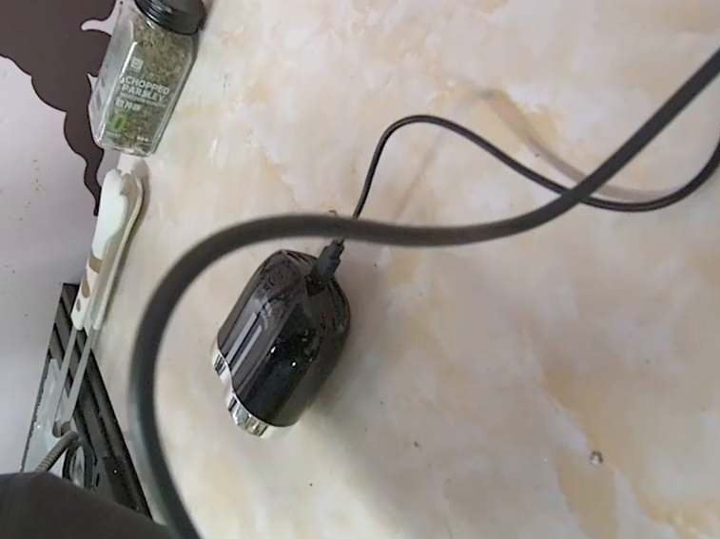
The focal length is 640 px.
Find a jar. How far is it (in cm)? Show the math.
Position in the image: (148, 59)
Endpoints: (106, 50), (186, 76)
Apparent size = √((186 - 106)² + (76 - 50)²) = 84 px
Physical size ≈ 5.2 cm
Depth = focal length × physical size / apparent size = 640 × 5.2 / 84 = 39.6 cm
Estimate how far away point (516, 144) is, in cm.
20.3
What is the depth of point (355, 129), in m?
0.272
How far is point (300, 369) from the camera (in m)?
0.256
